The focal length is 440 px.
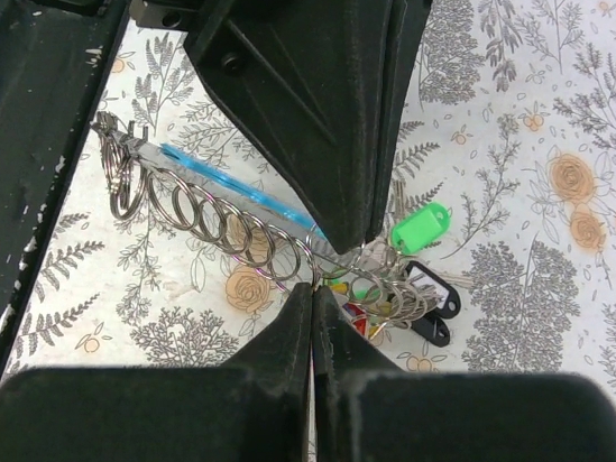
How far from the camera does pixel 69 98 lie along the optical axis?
0.269 m

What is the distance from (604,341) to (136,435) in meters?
0.346

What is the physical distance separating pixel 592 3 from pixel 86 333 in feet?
1.541

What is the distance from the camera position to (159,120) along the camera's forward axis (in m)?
0.277

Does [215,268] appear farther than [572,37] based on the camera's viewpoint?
No

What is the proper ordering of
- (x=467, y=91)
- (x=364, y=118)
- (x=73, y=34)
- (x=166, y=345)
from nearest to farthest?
1. (x=364, y=118)
2. (x=166, y=345)
3. (x=73, y=34)
4. (x=467, y=91)

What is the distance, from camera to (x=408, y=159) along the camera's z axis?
0.996 ft

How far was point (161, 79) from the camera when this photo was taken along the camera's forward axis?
11.23 inches

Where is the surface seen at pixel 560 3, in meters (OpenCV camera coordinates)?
(0.216, -0.194, 0.372)

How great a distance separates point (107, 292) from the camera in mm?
245

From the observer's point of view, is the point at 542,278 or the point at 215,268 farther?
the point at 542,278

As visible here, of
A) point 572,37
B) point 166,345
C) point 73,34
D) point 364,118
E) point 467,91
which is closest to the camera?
point 364,118

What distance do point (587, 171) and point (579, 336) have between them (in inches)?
5.02

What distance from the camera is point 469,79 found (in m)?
0.332

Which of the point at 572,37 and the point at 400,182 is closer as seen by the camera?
the point at 400,182

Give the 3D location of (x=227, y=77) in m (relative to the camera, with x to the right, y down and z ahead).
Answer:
(-0.026, -0.049, 0.143)

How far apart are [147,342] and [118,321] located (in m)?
0.020

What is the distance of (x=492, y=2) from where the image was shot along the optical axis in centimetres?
35.8

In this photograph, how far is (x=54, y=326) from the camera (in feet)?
0.772

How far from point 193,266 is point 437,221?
0.512 feet

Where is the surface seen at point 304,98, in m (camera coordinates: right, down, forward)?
(-0.001, -0.040, 0.132)

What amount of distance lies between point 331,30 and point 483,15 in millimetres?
296

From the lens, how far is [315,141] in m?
0.135
